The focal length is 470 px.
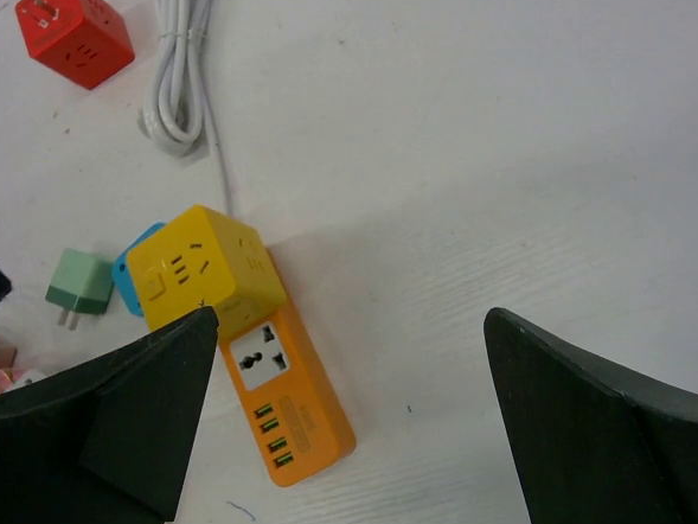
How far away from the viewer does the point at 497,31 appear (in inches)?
12.37

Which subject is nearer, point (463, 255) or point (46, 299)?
point (463, 255)

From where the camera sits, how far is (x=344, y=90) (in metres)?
0.34

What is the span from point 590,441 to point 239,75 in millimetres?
372

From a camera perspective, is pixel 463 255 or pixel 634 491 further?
pixel 463 255

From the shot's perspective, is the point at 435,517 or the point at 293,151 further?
the point at 293,151

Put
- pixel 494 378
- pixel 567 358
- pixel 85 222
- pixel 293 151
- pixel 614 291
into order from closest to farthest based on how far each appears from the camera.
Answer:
pixel 567 358 → pixel 494 378 → pixel 614 291 → pixel 293 151 → pixel 85 222

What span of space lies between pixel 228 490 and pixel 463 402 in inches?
6.73

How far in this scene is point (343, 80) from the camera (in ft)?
1.14

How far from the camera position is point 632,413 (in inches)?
2.80

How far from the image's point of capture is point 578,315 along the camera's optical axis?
265mm

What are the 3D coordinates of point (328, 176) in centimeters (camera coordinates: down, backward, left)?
(-6.1, -33.5, 1.4)

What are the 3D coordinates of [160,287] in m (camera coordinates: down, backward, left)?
(0.014, -0.252, 0.102)

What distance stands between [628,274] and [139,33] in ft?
1.45

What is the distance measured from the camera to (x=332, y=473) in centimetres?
29.4

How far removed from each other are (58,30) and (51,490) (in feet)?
1.38

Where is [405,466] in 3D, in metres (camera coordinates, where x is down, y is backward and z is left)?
(0.124, -0.281, -0.035)

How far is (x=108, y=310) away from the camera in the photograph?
376mm

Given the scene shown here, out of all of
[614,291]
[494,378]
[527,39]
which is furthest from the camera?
[527,39]

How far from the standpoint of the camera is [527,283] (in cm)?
27.8

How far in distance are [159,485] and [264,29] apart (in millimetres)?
364

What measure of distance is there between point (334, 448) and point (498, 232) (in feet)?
0.53

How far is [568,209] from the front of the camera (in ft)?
0.91
